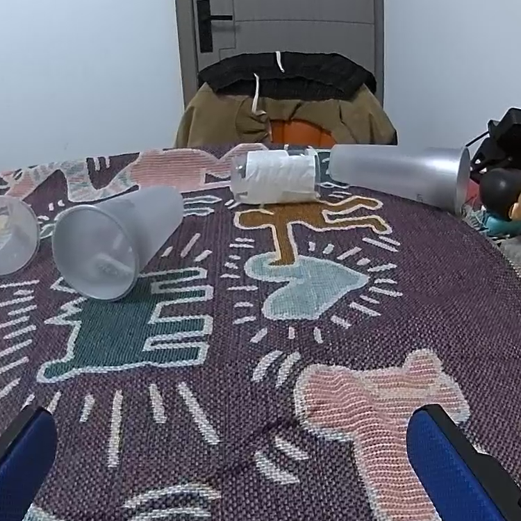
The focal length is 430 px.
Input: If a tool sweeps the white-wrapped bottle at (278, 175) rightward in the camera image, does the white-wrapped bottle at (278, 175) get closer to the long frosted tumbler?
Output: Yes
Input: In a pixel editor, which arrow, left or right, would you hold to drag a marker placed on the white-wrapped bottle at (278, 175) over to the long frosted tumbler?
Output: Right
